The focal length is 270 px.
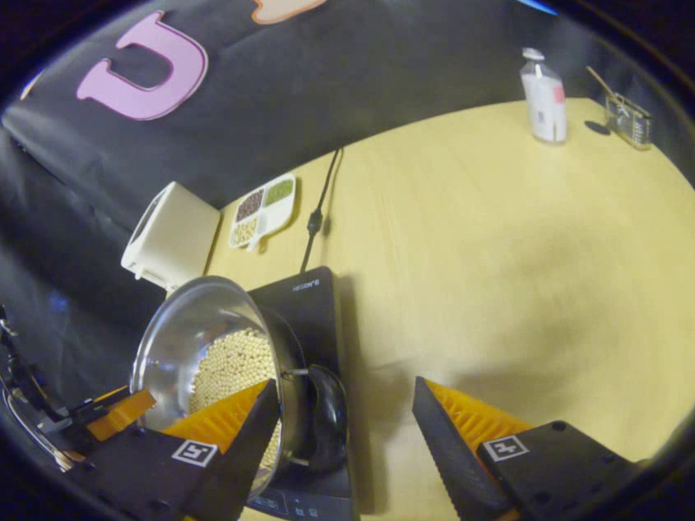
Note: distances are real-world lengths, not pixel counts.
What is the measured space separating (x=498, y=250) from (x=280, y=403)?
0.703 ft

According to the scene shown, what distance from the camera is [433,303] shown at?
206mm

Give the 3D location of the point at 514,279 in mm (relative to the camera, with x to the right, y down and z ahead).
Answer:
(135, 15, 183)

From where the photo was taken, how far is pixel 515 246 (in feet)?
0.655

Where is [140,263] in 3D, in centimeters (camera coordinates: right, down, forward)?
(-35.5, -0.2, 35.1)

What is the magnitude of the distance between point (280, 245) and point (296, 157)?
0.830ft

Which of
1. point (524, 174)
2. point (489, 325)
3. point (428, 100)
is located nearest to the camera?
point (489, 325)

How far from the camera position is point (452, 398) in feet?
0.345

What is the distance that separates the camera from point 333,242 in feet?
1.004

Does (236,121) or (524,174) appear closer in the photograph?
(524,174)

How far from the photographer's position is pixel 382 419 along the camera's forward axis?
170 mm

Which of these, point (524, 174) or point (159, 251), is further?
point (159, 251)

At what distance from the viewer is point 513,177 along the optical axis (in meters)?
0.247

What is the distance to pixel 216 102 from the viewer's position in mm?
339

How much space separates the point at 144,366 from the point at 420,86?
0.619 meters

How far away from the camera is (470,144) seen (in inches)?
12.65

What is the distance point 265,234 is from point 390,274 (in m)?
0.212

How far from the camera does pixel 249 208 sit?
17.24 inches

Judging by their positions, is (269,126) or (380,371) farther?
(269,126)

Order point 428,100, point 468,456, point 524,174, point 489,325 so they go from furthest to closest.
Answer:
point 428,100 → point 524,174 → point 489,325 → point 468,456

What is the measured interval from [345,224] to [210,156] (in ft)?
1.182

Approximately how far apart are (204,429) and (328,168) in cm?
43.5

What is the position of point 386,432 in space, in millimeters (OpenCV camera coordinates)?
(31, 149, 161)
